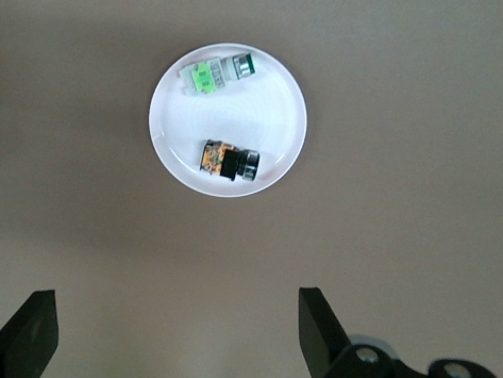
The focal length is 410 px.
[request] how far is the plate @ (271, 118) in front of gripper along the direction its pointing
(in centimeters)
[reply] Roughly 32.6 centimeters
[request] Does the plate @ (271, 118) lie on the left-hand or right-hand side of the gripper?
[reply] Right
